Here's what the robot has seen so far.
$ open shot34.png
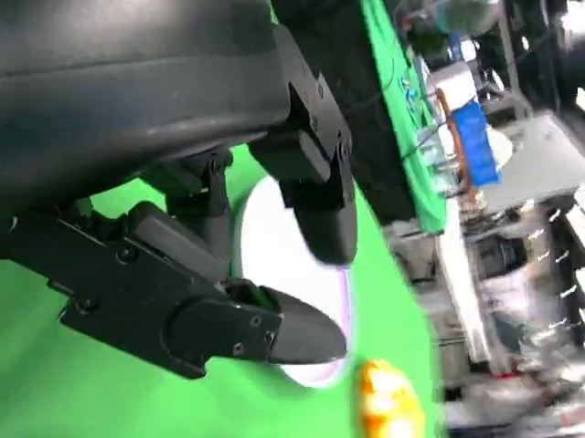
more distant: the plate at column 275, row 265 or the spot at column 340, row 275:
the spot at column 340, row 275
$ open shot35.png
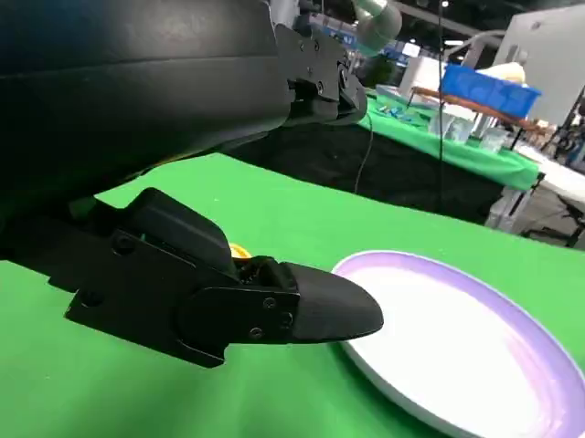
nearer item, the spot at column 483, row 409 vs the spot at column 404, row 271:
the spot at column 483, row 409
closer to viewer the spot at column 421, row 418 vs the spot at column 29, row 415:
the spot at column 29, row 415
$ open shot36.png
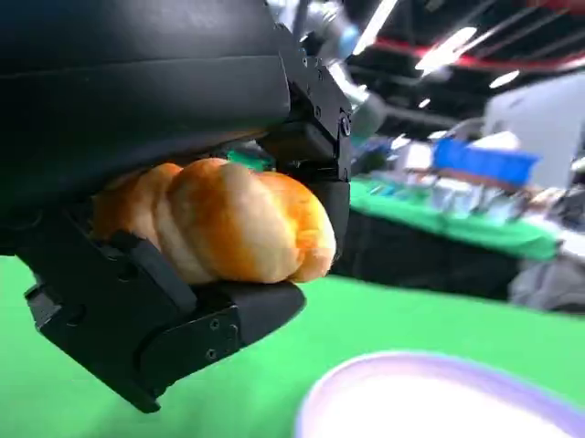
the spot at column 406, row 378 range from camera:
10 in
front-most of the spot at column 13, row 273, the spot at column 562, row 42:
the spot at column 13, row 273
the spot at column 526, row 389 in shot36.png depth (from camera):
9 in
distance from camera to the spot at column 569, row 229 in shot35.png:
131 in
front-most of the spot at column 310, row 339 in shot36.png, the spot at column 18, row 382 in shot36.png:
the spot at column 18, row 382 in shot36.png
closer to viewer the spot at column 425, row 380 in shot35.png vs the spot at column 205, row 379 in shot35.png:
the spot at column 205, row 379 in shot35.png
